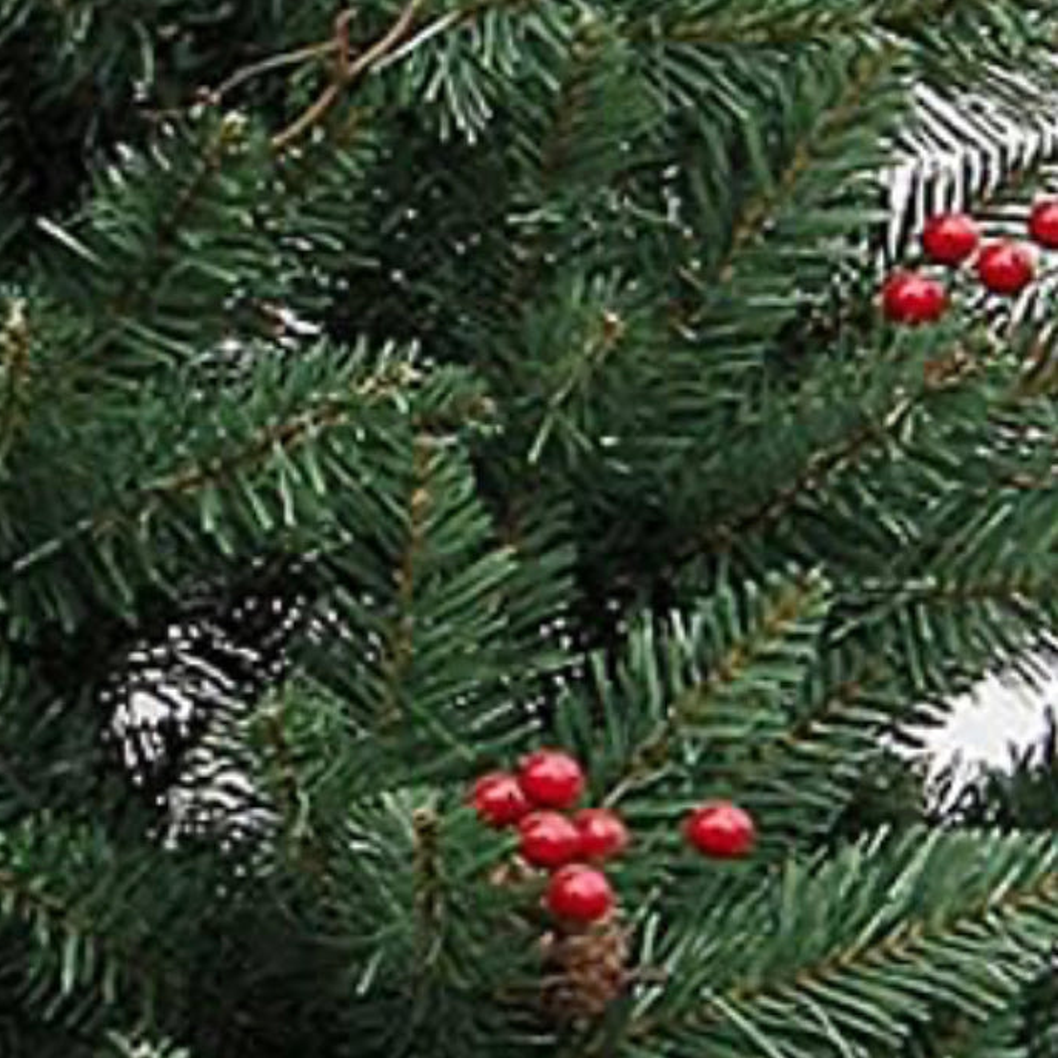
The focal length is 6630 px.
est. distance point [444, 573] to the cluster of red berries at [585, 832]	0.1 metres
est. distance point [1055, 898] to point [162, 792]	0.3 metres
range to the cluster of red berries at [585, 832]	1.8 metres
